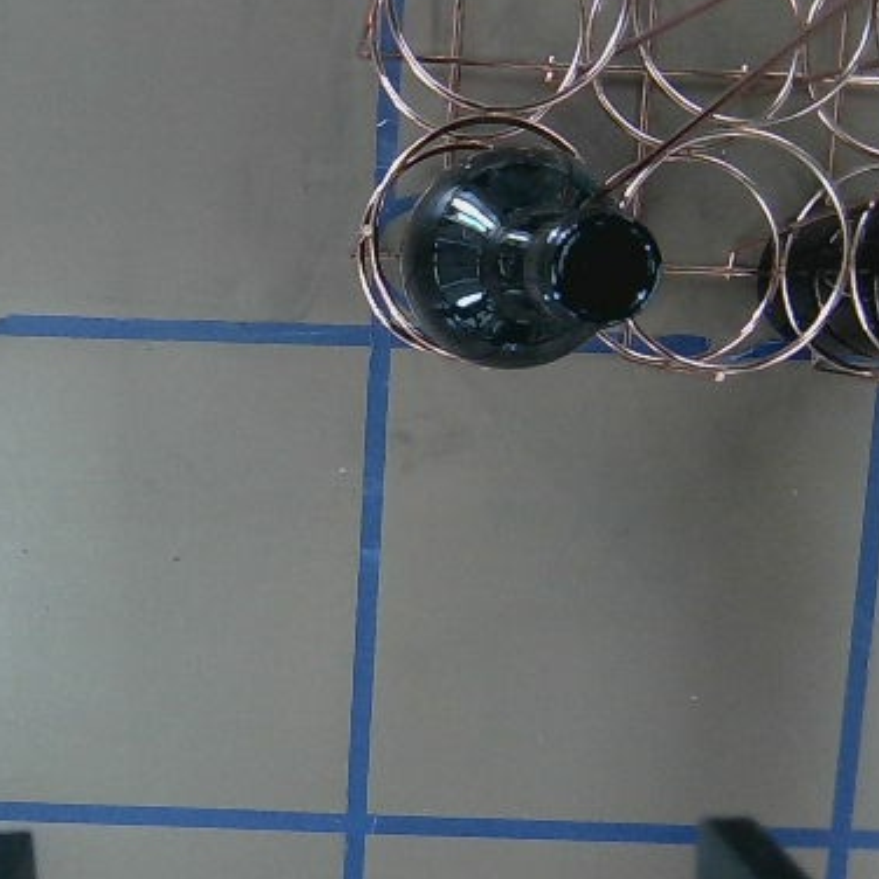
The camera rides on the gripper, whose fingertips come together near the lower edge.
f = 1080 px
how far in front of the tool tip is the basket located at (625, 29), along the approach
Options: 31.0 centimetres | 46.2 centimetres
31.0 centimetres
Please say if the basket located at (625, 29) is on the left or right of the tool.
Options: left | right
right
